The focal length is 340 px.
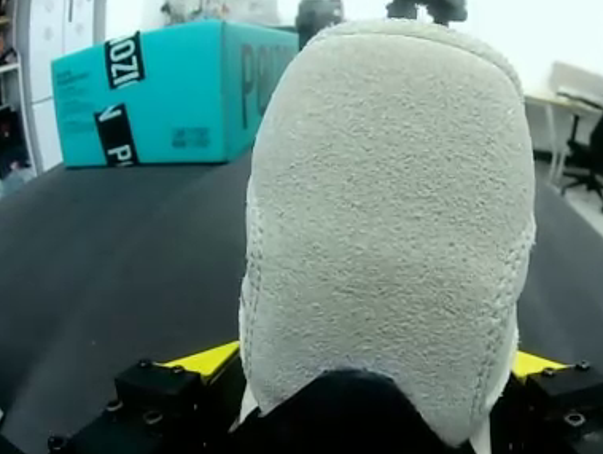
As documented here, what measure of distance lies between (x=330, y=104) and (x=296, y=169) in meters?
0.014

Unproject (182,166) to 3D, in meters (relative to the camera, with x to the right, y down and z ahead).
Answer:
(-0.138, -0.067, 0.364)

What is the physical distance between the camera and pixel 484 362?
0.058m

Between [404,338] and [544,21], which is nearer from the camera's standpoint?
[404,338]

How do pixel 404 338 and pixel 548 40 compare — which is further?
pixel 548 40

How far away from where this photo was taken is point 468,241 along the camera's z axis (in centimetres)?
5.7

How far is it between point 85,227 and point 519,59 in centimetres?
347.0

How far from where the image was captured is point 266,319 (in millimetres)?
70

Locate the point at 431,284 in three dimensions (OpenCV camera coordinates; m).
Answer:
(0.024, 0.011, 0.058)

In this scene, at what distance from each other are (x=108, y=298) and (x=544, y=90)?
362.5 cm

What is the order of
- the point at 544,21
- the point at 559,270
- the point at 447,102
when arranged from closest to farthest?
the point at 447,102 < the point at 559,270 < the point at 544,21

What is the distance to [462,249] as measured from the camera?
57 millimetres

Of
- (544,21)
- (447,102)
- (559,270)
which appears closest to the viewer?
(447,102)

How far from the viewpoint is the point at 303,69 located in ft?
0.216

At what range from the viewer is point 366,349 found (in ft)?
0.205

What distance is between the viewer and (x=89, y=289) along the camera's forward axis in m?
0.179

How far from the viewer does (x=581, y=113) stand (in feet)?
6.541

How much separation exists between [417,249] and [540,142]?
377.6 cm

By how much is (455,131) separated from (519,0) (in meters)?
3.519

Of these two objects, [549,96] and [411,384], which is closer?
[411,384]

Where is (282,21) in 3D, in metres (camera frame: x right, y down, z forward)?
(-0.242, -1.774, 2.549)

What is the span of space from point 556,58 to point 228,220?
3.604 meters

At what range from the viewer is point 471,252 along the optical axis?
0.186 feet
